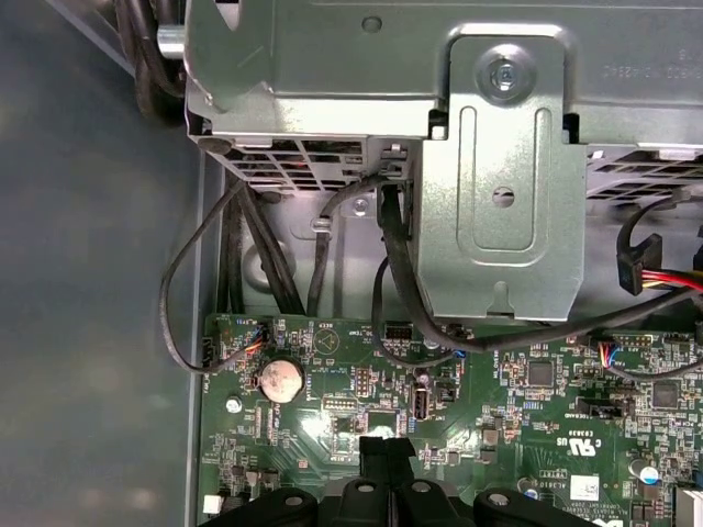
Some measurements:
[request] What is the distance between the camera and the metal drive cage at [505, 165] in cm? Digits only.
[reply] 12.7
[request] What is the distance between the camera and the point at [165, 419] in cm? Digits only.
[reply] 18.2
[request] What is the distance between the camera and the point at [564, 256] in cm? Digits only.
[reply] 12.6
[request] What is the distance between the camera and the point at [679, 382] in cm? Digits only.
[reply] 20.2
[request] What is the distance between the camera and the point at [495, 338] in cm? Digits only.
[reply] 19.6
